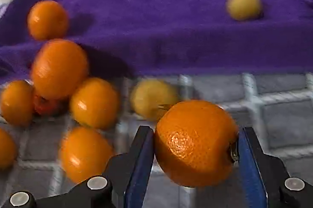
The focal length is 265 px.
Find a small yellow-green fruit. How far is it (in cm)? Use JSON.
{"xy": [244, 5], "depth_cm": 19.3}
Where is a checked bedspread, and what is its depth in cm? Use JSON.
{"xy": [298, 100], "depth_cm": 15.5}
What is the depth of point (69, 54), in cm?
15.0
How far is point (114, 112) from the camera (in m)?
0.16
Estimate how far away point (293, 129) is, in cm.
14.3
